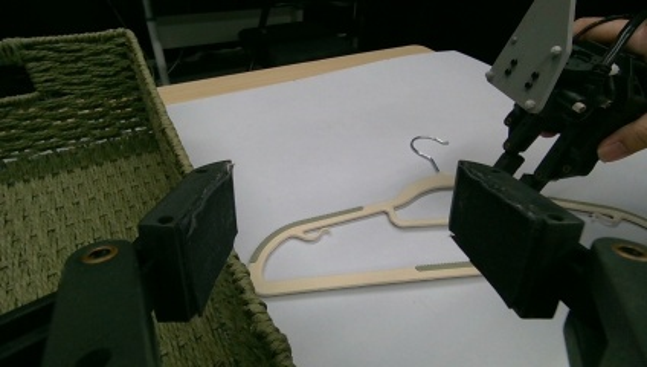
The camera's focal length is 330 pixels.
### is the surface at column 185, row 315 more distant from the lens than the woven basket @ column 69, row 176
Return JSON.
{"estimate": false}

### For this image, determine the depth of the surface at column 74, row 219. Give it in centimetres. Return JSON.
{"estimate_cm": 28}

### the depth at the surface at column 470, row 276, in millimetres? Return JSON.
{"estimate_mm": 273}

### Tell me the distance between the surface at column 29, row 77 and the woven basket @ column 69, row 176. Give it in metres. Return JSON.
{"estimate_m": 0.10}

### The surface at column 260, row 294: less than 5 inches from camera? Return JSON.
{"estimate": false}

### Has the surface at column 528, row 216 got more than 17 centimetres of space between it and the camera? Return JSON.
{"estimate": false}

